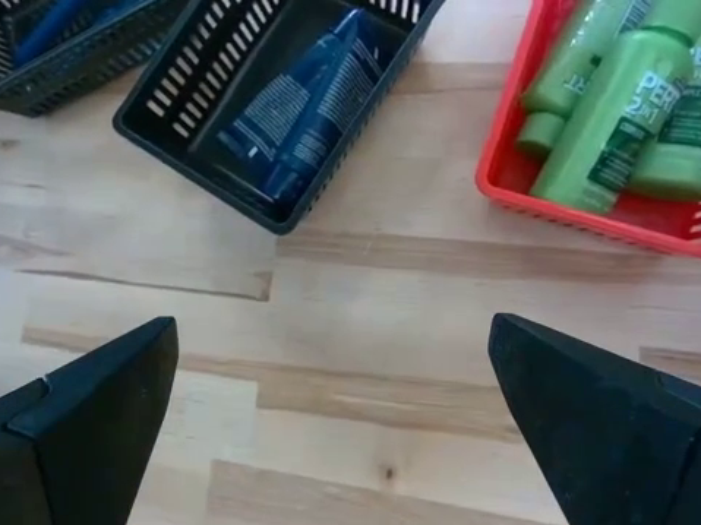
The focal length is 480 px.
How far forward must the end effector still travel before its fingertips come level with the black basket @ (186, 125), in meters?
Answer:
approx. 0.191 meters
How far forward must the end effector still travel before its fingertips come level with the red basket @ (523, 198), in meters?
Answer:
approx. 0.091 meters
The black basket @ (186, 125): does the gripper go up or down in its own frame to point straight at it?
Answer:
up
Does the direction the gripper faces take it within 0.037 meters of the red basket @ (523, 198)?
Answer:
no
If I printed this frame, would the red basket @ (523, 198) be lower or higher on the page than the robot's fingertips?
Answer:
higher
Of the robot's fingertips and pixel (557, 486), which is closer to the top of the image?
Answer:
the robot's fingertips
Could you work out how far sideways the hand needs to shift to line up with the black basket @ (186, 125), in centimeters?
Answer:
left by 7.7 centimeters
